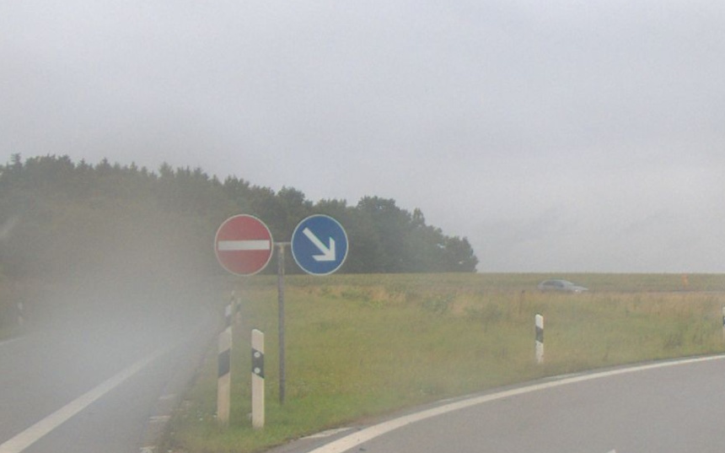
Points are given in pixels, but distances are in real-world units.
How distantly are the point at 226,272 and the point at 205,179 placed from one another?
116 cm

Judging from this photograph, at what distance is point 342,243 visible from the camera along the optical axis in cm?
1769

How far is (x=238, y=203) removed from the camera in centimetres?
1771

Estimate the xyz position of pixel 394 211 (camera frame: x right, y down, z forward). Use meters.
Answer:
(0.41, -0.18, 17.56)

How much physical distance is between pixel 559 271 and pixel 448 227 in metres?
1.53

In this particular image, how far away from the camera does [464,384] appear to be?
20.8 meters

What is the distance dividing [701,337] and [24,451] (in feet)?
78.6

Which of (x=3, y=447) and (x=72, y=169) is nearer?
(x=3, y=447)

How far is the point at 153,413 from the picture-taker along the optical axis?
17.0m

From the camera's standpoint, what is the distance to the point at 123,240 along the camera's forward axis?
17.2 m

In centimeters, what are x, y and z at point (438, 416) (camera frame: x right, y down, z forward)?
(92, 219, 1637)

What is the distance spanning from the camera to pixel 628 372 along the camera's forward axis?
79.3 feet

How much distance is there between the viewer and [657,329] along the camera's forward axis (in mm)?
36920

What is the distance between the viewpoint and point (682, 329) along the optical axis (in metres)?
37.1

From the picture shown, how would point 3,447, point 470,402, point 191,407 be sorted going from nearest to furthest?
point 3,447
point 191,407
point 470,402

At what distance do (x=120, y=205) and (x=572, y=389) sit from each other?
7538 mm

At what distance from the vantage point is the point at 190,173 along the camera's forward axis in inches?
686

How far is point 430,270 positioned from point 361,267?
89cm

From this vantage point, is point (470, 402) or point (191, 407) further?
point (470, 402)

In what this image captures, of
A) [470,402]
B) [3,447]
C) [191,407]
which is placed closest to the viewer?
[3,447]

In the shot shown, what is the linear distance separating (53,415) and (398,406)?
4.21 metres

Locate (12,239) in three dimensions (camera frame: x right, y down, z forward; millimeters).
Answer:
(-4249, 157, 16926)
